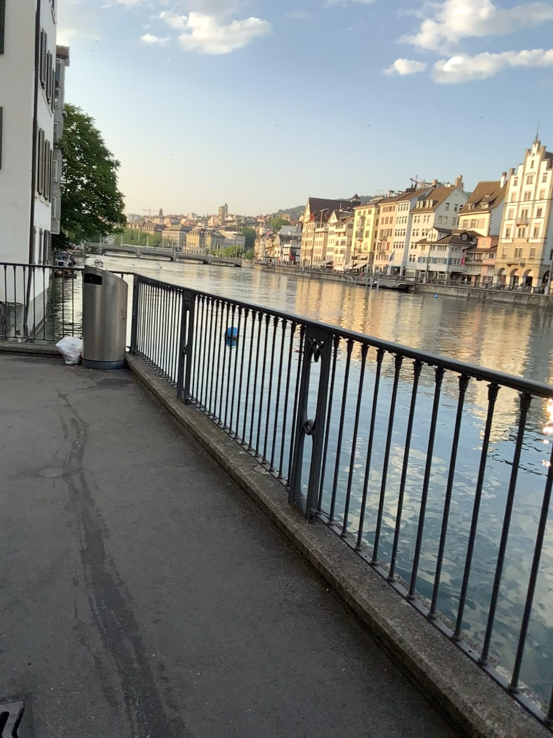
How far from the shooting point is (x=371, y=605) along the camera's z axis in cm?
238

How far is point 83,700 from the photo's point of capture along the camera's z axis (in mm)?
1969

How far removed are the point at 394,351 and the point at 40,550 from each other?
1870 mm

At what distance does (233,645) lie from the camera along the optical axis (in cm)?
229

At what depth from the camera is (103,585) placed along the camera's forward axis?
2.62 meters

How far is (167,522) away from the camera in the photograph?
3.28m

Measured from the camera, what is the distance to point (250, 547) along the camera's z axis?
3061 mm

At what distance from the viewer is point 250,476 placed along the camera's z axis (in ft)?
12.0

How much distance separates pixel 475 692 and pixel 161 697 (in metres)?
1.01

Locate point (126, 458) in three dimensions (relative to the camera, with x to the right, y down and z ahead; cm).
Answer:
(-103, 62, 418)

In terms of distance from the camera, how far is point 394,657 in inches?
88.8

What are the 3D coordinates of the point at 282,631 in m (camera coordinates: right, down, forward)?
(0.02, 1.03, 2.39)

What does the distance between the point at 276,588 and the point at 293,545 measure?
35cm

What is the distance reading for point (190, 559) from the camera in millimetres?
2898

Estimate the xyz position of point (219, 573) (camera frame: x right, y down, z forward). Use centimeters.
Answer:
(-27, 94, 279)
